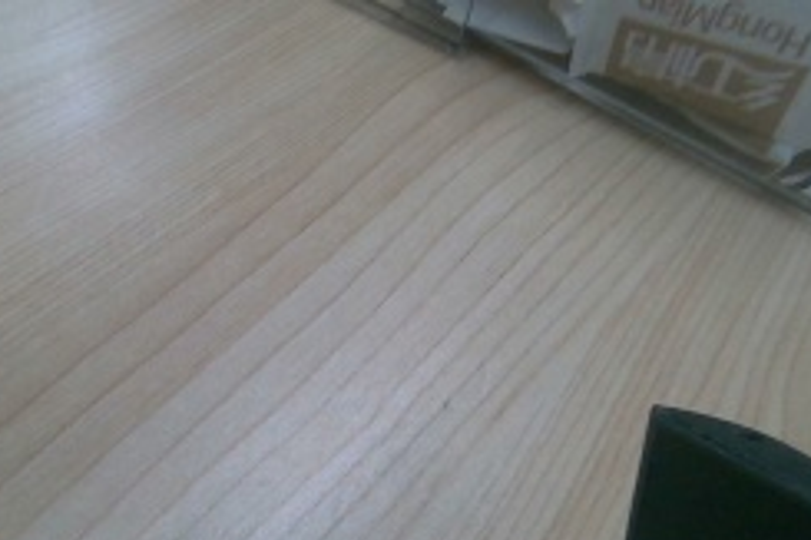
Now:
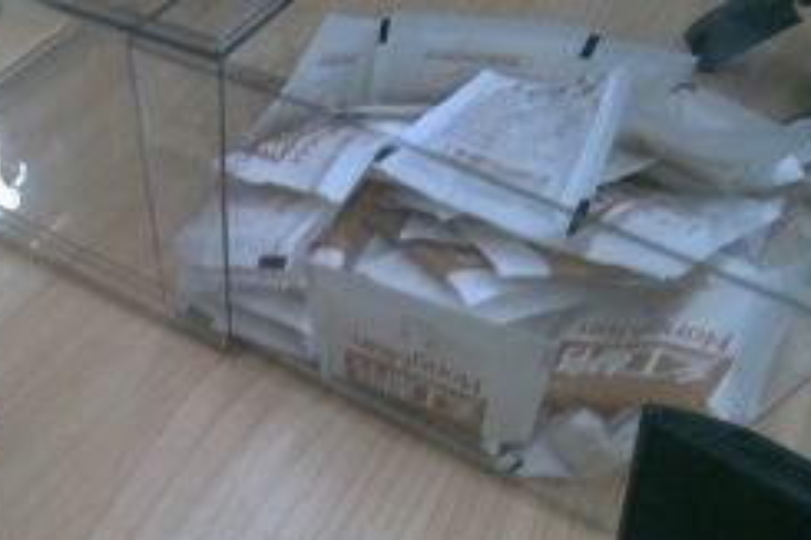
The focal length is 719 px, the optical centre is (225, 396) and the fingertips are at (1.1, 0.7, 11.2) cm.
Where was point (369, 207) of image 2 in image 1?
out of view
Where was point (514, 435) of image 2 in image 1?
out of view
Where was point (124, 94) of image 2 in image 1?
out of view
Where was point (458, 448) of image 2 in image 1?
[730, 165]
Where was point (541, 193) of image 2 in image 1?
out of view
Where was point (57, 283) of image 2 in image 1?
out of view
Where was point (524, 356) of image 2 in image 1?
out of view
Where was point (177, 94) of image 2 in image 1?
out of view
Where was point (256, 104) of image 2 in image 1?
out of view
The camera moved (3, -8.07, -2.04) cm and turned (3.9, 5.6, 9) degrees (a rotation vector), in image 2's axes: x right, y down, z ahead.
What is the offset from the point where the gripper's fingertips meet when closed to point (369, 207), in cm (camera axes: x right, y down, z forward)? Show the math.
In image 1: out of view, so can't triangulate
Estimated depth ≈ 21.5 cm
Right of the camera = (x − centre x) × depth / focal length = (369 − 225) × 21.5 / 719 = 4.3 cm
Down from the camera = (y − centre y) × depth / focal length = (207 − 396) × 21.5 / 719 = -5.7 cm
Offset = (right, down, depth) − fingertips = (4.3, -5.7, 21.5) − (1.1, 0.7, 11.2) = (3.2, -6.4, 10.3) cm
If I closed now, would that point be between the fingertips? no
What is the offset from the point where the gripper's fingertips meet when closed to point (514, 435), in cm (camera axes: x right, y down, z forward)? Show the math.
In image 1: out of view, so can't triangulate
Estimated depth ≈ 20.1 cm
Right of the camera = (x − centre x) × depth / focal length = (514 − 225) × 20.1 / 719 = 8.1 cm
Down from the camera = (y − centre y) × depth / focal length = (435 − 396) × 20.1 / 719 = 1.1 cm
Offset = (right, down, depth) − fingertips = (8.1, 1.1, 20.1) − (1.1, 0.7, 11.2) = (7.0, 0.4, 8.9) cm
If I closed now, would that point be between the fingertips? no
